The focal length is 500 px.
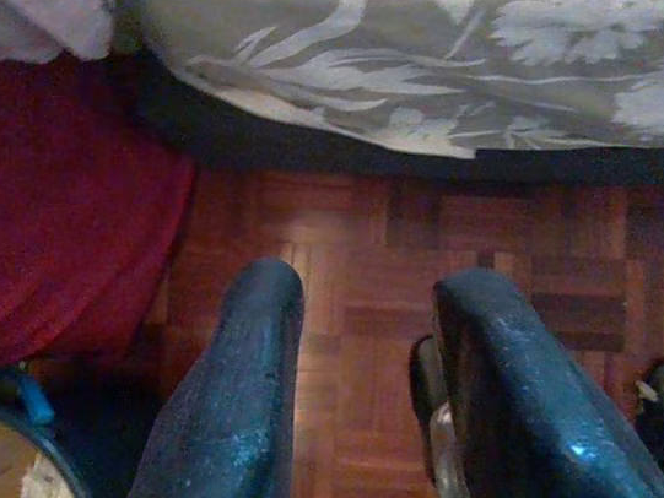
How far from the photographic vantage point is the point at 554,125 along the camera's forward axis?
438mm

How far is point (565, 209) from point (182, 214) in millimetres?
531

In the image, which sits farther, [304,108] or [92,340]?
[92,340]

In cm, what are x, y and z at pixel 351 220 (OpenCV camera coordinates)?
(2.7, -4.0, 69.3)

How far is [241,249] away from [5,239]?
1.072 ft

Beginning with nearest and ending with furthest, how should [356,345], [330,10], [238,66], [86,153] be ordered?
[330,10]
[238,66]
[86,153]
[356,345]

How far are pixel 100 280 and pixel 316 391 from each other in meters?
0.319

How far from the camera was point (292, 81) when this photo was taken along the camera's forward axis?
1.329 feet

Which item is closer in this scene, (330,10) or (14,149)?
(330,10)

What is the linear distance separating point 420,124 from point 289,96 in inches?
4.91

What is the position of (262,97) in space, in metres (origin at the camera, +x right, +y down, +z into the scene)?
(-0.063, -0.135, 0.441)

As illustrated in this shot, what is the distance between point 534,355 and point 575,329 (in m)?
0.679

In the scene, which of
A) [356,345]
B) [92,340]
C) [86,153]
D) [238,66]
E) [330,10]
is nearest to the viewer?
[330,10]

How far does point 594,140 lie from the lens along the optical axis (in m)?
0.459

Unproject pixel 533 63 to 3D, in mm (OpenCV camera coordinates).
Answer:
(142, -131, 349)

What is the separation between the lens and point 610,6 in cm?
29.9

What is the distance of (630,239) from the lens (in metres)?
0.663

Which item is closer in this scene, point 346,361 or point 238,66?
point 238,66

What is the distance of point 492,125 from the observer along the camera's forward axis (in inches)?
17.79

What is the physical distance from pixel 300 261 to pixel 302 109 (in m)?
0.284

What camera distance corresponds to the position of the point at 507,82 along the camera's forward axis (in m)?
0.379

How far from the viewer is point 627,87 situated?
1.225ft

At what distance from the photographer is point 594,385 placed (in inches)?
2.47
